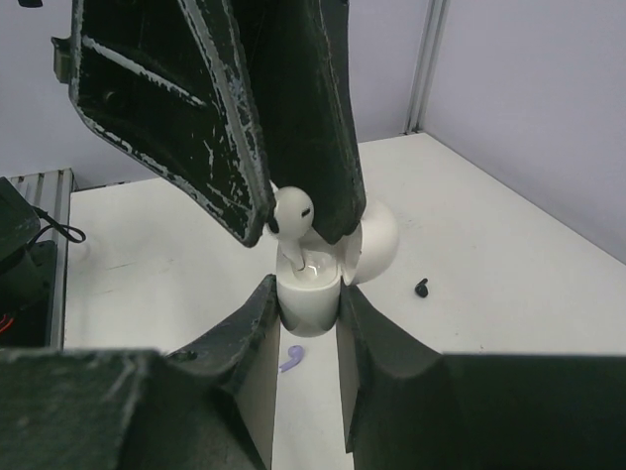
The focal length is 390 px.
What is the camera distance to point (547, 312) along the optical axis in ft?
1.504

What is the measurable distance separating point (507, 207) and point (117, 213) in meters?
0.620

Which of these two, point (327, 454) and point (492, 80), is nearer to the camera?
point (327, 454)

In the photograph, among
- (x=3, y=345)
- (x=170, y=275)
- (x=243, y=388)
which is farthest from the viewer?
(x=170, y=275)

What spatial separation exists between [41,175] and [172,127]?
27.69 inches

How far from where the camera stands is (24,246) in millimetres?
408

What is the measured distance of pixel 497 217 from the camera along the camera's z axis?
611 mm

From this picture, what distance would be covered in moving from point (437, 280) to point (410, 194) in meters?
0.203

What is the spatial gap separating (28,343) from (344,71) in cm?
43.6

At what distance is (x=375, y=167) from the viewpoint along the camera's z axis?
72.3cm

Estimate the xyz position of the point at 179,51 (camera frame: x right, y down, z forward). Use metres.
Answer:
(-0.035, -0.048, 0.100)

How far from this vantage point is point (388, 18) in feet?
2.452

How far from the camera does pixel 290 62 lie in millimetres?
117

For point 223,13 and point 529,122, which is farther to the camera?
point 529,122

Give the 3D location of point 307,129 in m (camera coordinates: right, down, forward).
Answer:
(-0.002, -0.032, 0.118)

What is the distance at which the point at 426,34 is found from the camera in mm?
791

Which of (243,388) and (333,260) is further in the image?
(333,260)

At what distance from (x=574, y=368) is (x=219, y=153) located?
83mm

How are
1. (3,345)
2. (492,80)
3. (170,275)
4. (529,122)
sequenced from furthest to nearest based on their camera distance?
(492,80) > (529,122) > (170,275) > (3,345)

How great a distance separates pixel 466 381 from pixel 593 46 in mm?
678

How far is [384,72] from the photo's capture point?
32.20 inches

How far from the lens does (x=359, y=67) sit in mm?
786

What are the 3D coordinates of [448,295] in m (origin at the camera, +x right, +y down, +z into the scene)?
(0.167, 0.075, 0.475)
